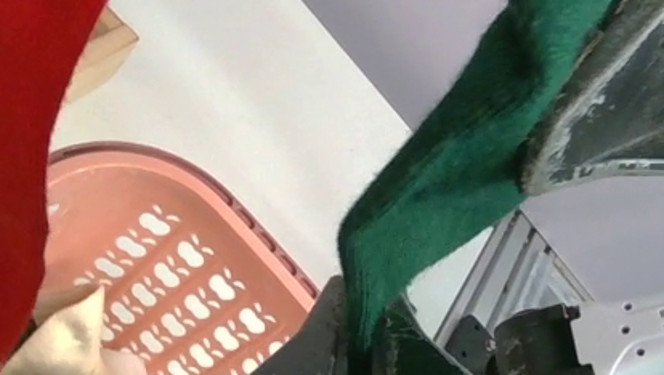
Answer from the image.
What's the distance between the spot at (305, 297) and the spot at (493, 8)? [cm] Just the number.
51.2
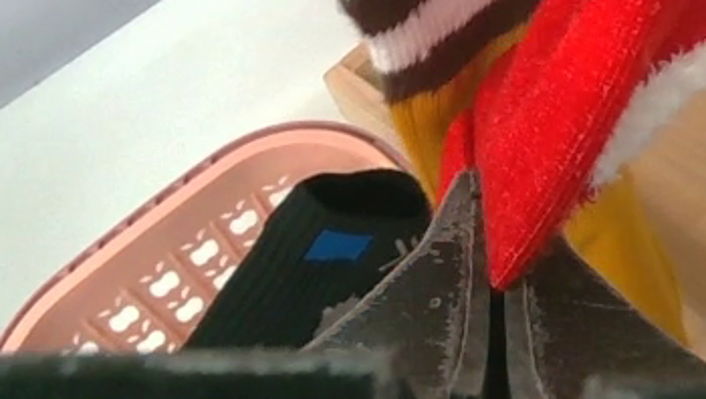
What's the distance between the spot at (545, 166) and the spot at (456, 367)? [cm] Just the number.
2.7
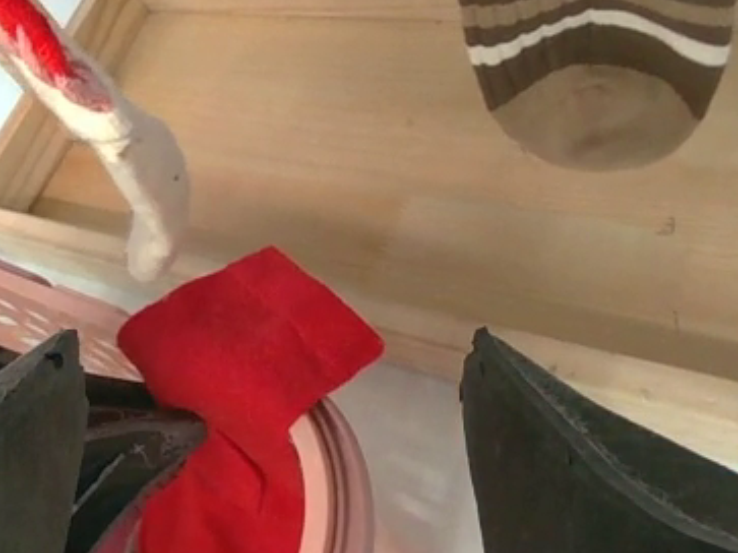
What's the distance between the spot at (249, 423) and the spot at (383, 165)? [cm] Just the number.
26.7
